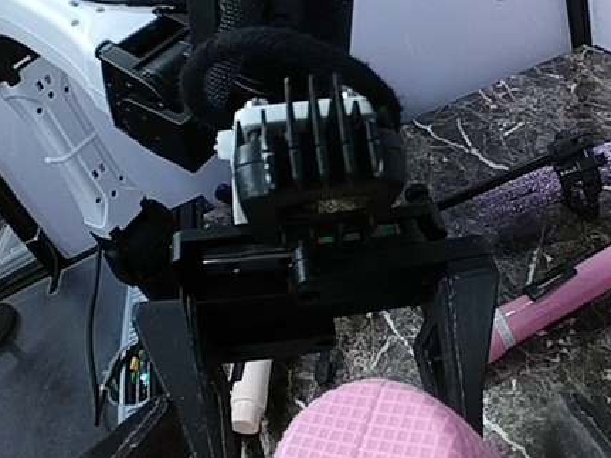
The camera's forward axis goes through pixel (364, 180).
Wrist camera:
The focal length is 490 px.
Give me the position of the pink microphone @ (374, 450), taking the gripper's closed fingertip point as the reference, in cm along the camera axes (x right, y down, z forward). (0.1, -0.8, -2.2)
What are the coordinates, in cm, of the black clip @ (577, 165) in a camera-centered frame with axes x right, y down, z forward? (18.5, -1.4, 39.4)
